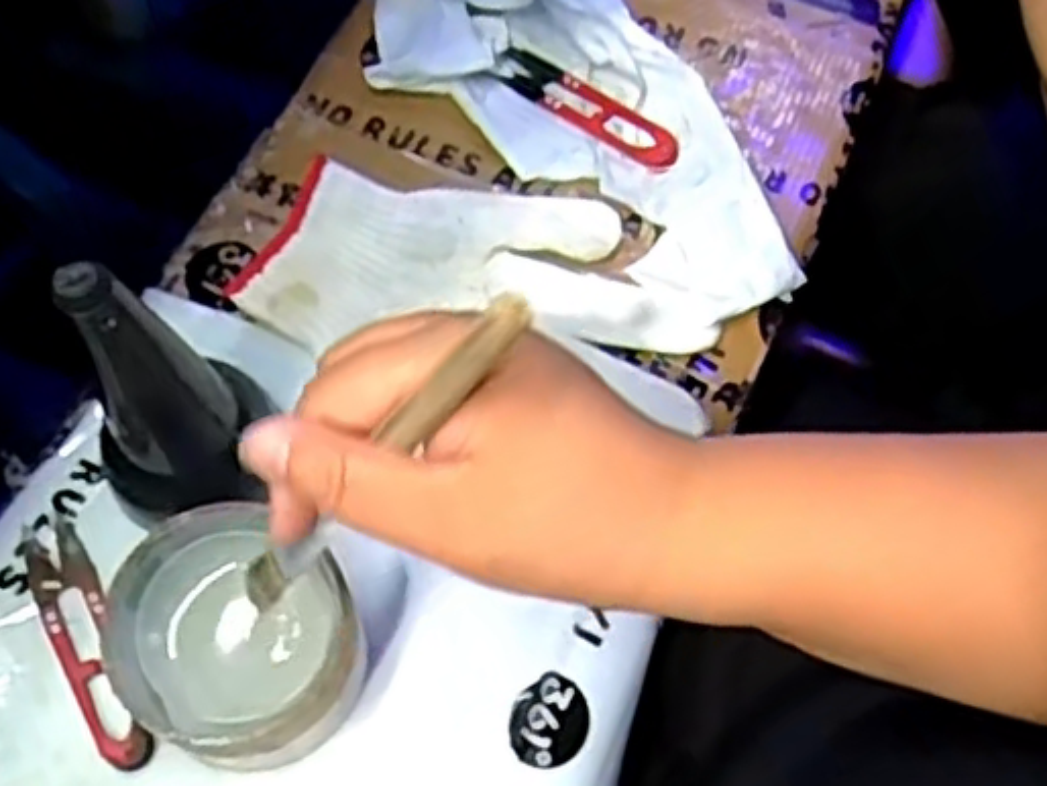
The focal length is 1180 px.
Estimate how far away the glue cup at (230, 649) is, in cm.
41.9
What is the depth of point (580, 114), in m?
0.541
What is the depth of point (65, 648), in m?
0.434
